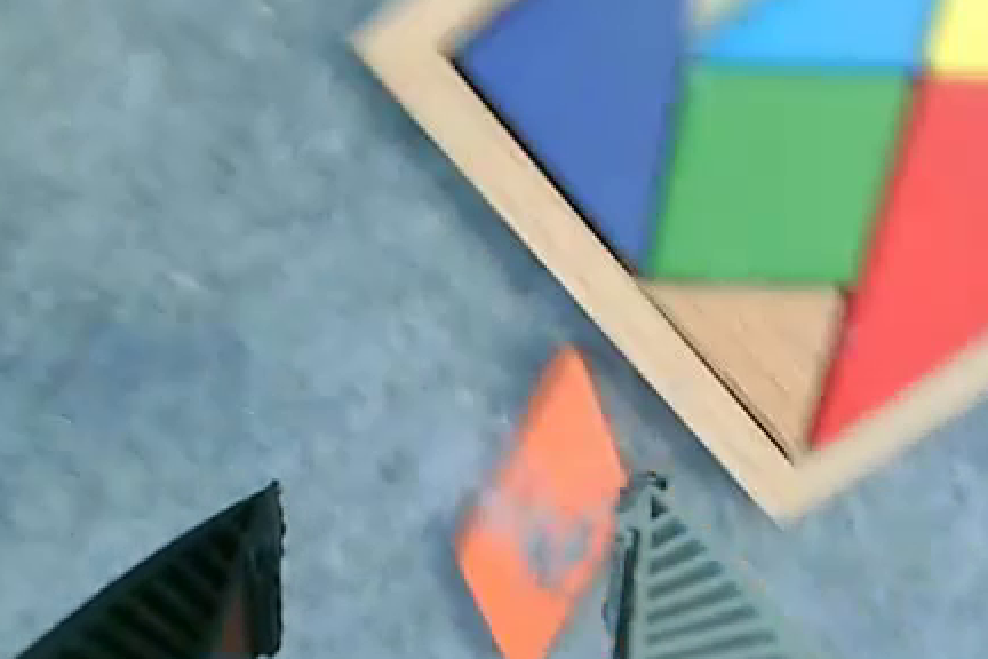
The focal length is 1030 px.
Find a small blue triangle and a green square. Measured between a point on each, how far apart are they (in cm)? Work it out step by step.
Small blue triangle: pixel (851, 5), depth ≈ 15.4 cm
Green square: pixel (785, 154), depth ≈ 16.3 cm
Gap across the image ≈ 2.1 cm
Depth gap = 16.3 − 15.4 = 0.9 cm
Straight-line distance = √(gap across the image² + depth gap²) = √(2.1² + 0.9²) = 2.3 cm
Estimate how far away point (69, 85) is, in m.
0.169
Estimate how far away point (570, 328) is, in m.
0.186
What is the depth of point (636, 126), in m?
0.162
